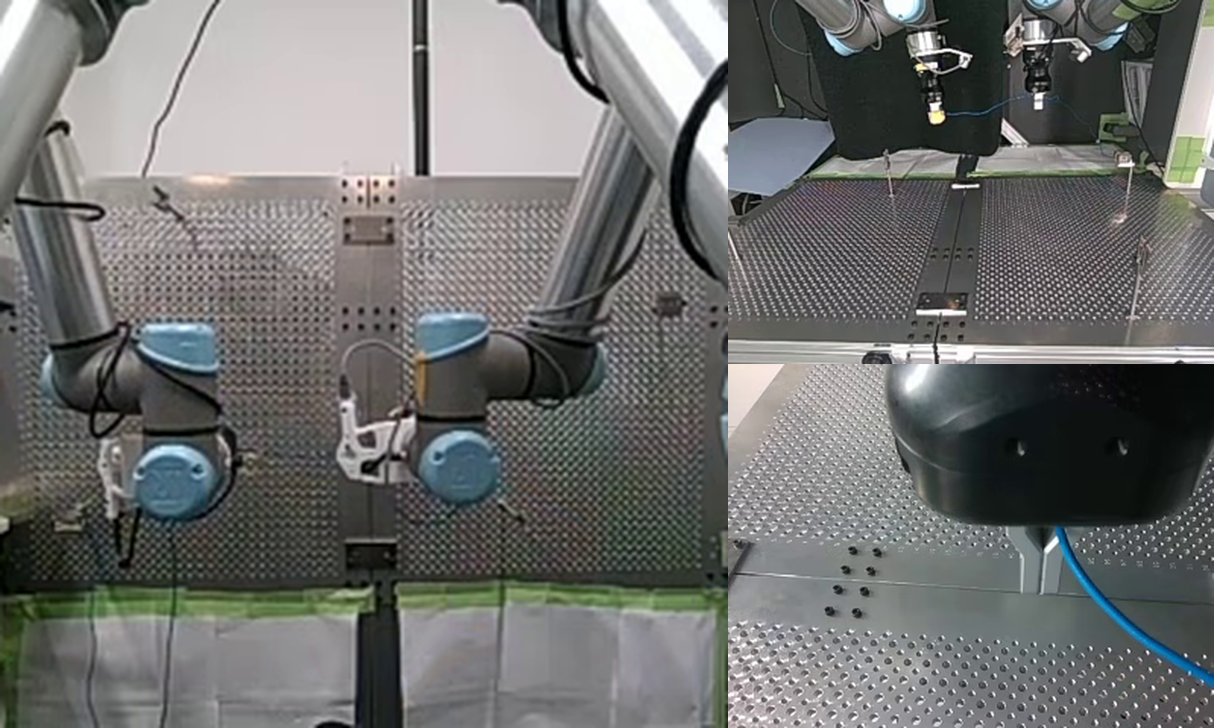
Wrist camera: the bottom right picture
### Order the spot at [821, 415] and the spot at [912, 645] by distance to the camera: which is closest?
The spot at [912, 645].

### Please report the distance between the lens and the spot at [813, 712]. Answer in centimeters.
45.4cm.

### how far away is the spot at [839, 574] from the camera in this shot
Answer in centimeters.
56.5cm.

